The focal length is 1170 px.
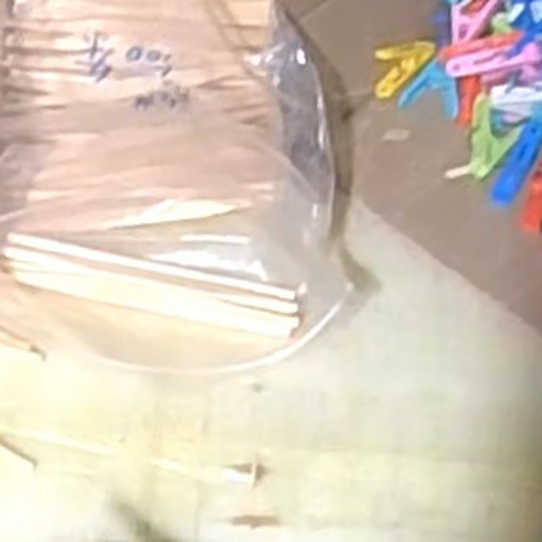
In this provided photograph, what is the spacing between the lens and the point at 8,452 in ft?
1.98

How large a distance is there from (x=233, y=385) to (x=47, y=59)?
0.775 feet

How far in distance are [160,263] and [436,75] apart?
0.24 metres

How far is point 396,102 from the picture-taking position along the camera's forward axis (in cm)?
77.9

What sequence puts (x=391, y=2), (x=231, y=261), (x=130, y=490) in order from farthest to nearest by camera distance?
(x=391, y=2), (x=231, y=261), (x=130, y=490)

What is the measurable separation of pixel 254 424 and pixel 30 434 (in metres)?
0.12

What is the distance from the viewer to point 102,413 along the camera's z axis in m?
0.62

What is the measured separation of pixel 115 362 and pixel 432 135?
26.6 centimetres

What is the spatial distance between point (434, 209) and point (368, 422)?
6.29 inches

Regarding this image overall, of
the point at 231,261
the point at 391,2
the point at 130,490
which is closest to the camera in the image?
the point at 130,490

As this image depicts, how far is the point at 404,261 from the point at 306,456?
0.15m

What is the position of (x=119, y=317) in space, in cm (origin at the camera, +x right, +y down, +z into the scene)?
(-8.5, 2.6, 65.4)

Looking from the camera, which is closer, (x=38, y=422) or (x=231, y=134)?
(x=38, y=422)

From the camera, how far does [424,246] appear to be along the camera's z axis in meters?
0.71

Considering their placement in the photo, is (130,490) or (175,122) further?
(175,122)

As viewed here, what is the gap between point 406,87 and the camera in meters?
0.79

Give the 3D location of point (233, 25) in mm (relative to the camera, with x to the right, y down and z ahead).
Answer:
(-23, -151, 715)

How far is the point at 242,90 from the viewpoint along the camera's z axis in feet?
2.34

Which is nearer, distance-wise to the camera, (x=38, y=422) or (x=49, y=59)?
(x=38, y=422)

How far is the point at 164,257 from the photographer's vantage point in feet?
2.22

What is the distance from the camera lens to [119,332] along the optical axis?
2.132ft

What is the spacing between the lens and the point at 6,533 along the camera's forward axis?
0.58m

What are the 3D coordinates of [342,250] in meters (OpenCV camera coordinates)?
(0.042, -0.012, 0.704)
